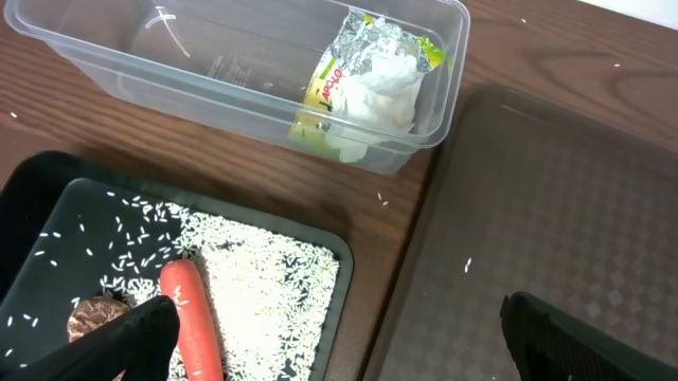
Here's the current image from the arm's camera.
whats the distance gripper tips -> the black tray near (57, 186)
I need it in metres. 0.312 m.
